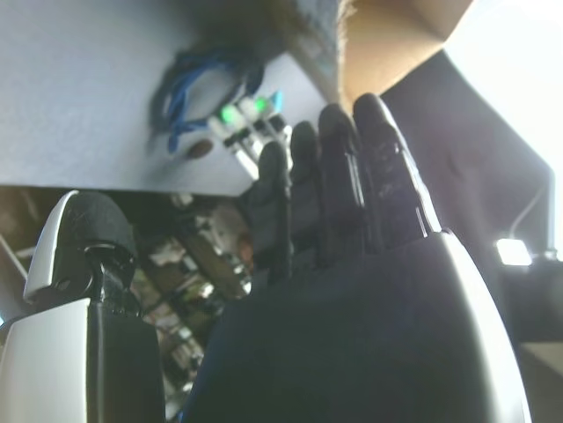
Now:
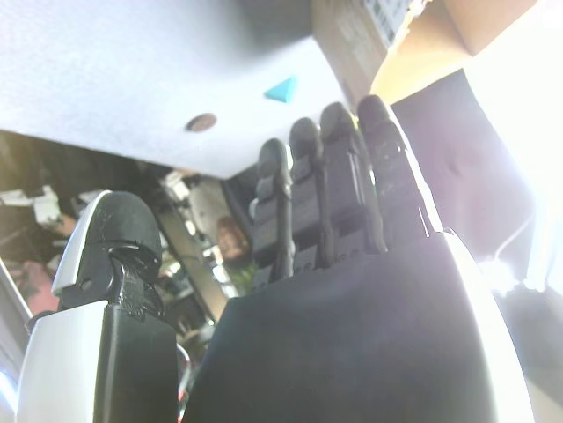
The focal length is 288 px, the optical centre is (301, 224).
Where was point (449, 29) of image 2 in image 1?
[415, 19]
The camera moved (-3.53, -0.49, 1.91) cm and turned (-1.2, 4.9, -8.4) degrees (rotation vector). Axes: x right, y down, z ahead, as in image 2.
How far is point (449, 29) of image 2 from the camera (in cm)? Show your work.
In image 1: (415, 19)
Lens distortion: small
Corrected for the turn = (415, 19) rotated by (1.2, -4.9, 8.4) degrees = (417, 34)
Parallax in x = 417 - 449 = -32 px
Pixels from centre = 417 - 301 = 116 px
Depth = (focal length * move right - pixels from centre * move ahead) / parallax = (288 * (-3.53) - 116 * 1.91) / (-32) = (-1016.64 - 221.56) / (-32) = -1238.2 / (-32) = 38.7 cm
